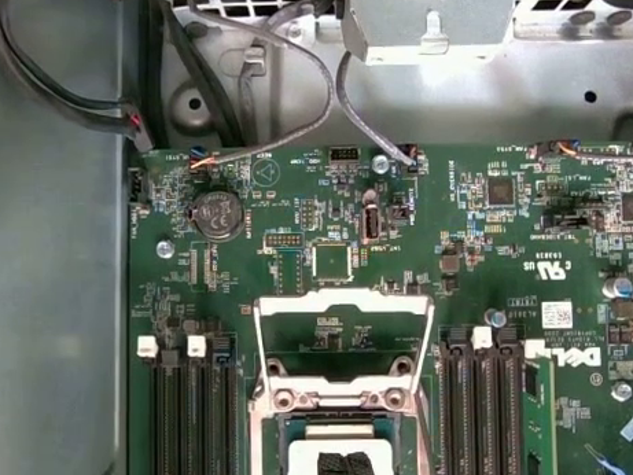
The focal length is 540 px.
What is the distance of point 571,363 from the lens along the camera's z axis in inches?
9.15

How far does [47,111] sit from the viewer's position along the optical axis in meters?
0.173

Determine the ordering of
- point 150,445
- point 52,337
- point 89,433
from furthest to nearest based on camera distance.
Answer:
point 150,445
point 89,433
point 52,337

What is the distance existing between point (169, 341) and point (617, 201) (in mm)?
204

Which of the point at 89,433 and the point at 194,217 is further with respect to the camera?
the point at 194,217

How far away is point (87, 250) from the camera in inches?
7.95

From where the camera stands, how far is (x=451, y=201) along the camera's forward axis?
23.8 cm

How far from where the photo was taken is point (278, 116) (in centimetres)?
25.7

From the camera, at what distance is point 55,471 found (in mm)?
172

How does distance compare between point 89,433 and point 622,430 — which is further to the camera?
point 622,430

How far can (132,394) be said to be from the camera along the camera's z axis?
23.1 cm

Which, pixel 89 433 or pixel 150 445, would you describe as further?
pixel 150 445

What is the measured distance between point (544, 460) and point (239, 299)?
0.136 metres

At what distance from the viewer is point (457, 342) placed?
0.702 feet

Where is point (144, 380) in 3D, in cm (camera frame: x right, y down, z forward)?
(-7.4, 6.2, 23.2)

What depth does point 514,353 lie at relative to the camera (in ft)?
0.721

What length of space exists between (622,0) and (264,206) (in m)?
0.163

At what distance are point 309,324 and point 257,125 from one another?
97mm

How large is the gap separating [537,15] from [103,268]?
222 millimetres

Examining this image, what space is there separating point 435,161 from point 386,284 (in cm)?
5.8

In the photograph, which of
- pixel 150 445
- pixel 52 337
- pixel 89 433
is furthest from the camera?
pixel 150 445

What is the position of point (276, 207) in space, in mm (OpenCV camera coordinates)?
(-18, -13, 238)

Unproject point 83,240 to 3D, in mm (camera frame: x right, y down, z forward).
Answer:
(-86, 1, 198)
